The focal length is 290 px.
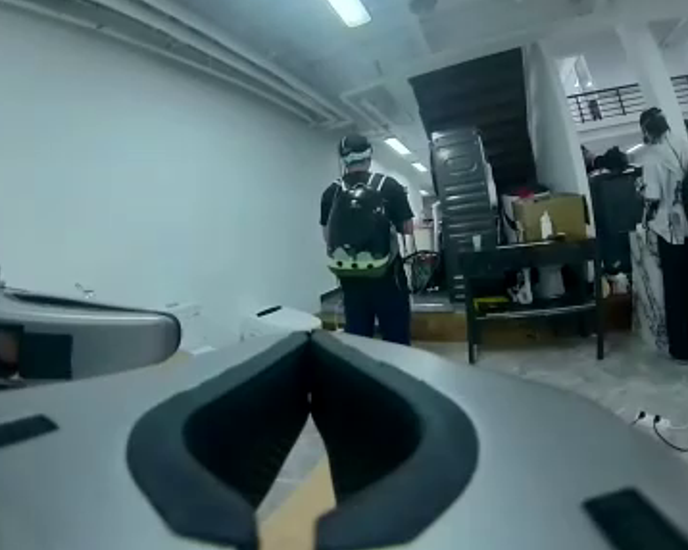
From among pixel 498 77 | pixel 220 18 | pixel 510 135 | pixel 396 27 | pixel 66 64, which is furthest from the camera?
pixel 510 135

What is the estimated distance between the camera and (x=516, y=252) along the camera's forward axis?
6.037 ft

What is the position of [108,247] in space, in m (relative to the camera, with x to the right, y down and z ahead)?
(-1.331, -0.088, 1.359)

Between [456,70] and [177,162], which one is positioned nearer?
[177,162]

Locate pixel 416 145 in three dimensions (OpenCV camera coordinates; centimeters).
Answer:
(141.6, -237.3, 506.3)

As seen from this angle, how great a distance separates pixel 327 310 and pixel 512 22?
342.1 cm

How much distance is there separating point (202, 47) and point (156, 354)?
226.0 centimetres

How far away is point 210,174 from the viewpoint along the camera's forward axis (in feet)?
6.511

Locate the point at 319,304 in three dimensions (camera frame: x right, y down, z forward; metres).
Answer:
(-0.272, 0.348, 3.415)

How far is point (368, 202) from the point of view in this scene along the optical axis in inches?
53.67

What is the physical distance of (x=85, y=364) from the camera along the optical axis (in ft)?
0.327

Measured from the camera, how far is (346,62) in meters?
2.425

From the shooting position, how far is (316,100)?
8.803 ft

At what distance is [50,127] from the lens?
0.951 m

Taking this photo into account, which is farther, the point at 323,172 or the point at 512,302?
the point at 323,172

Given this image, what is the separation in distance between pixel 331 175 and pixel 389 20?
2.139 meters

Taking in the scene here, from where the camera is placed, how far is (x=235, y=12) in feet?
4.867

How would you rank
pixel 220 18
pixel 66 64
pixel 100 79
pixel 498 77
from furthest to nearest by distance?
pixel 498 77 → pixel 220 18 → pixel 100 79 → pixel 66 64

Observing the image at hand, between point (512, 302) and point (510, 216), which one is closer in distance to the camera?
point (512, 302)

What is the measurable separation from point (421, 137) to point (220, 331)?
460.4 cm

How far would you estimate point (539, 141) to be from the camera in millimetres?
2922

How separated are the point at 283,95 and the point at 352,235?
82.39 inches

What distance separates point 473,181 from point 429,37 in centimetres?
143.5
